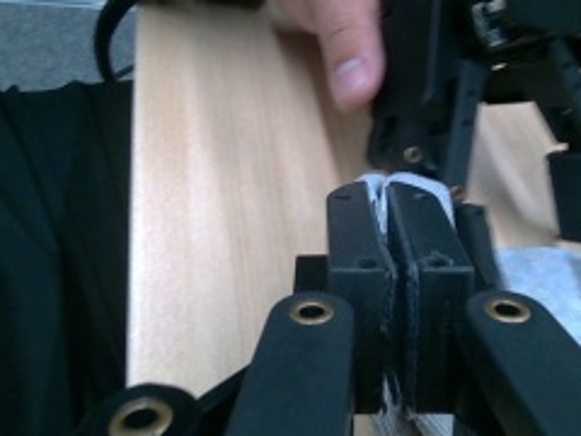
> Which is the more distant of the surface at (1, 173) and the surface at (473, 318)? Answer in a sentence.
Looking at the surface at (1, 173) and the surface at (473, 318), the one further back is the surface at (1, 173).
> closer to camera: the surface at (250, 18) or the surface at (422, 37)? Answer in a sentence.
Comparing how far the surface at (250, 18) and the surface at (422, 37) are from the camera, the nearer is the surface at (422, 37).
> depth of the surface at (284, 71)
Measure in m. Tell me briefly.
The depth of the surface at (284, 71) is 0.262 m.
> What distance separates the surface at (49, 354) from the camera, in m? Answer in a sentence.
From the lens, the surface at (49, 354) is about 0.232 m away.
> What's the depth of the surface at (347, 56) in this frame, in m? Answer in a sentence.
The image puts the surface at (347, 56) at a depth of 0.175 m.
> how far away is the surface at (473, 318) from the surface at (1, 173)
Measure in m. Answer in a sentence.
Measured in 3D, the distance from the surface at (1, 173) to the surface at (473, 318) is 0.260 m.
